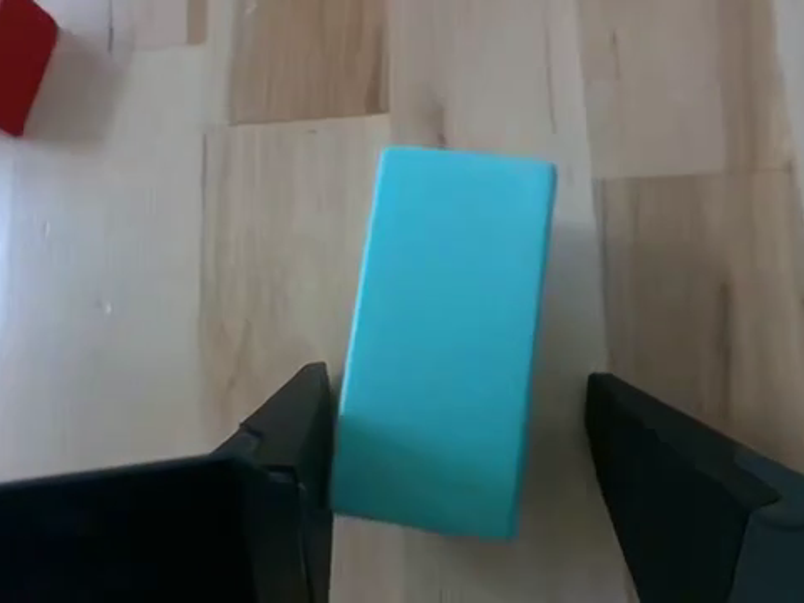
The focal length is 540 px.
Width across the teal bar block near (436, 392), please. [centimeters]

3 cm

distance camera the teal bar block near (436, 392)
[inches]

3 in

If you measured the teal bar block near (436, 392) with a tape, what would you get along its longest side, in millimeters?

58 mm

